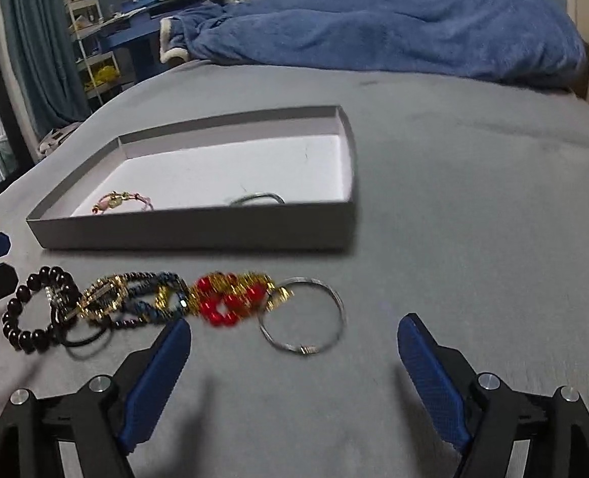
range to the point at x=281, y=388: 5.2 in
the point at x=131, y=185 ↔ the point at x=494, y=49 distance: 35.1 in
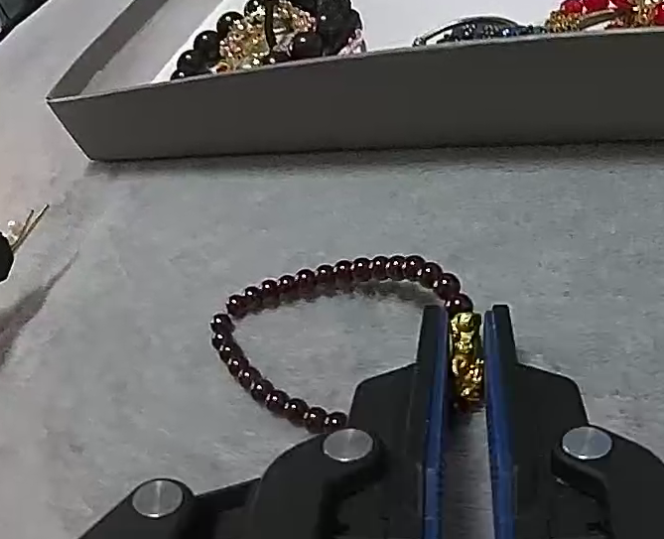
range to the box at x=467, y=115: 6.3 in
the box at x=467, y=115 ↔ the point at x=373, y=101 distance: 1.1 in
